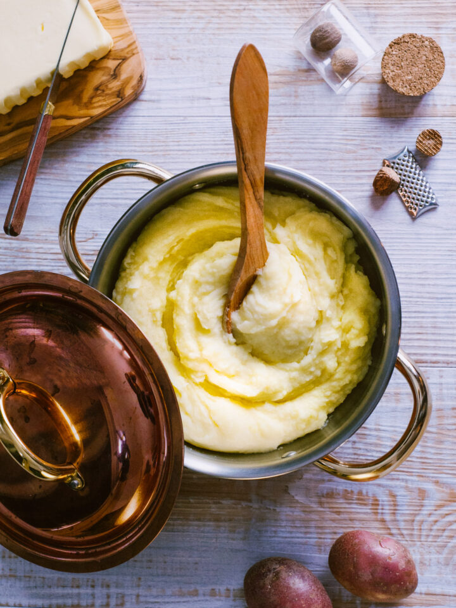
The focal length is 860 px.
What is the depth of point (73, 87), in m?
0.69
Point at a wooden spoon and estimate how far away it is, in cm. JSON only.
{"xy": [249, 168], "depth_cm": 57.2}
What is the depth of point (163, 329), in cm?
62.4
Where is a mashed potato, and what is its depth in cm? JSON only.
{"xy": [269, 323], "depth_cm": 61.6}
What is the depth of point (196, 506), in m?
0.69
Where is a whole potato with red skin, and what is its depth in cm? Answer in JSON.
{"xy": [373, 566], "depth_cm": 64.9}
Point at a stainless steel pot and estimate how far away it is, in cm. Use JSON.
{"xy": [371, 266], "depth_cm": 61.6}
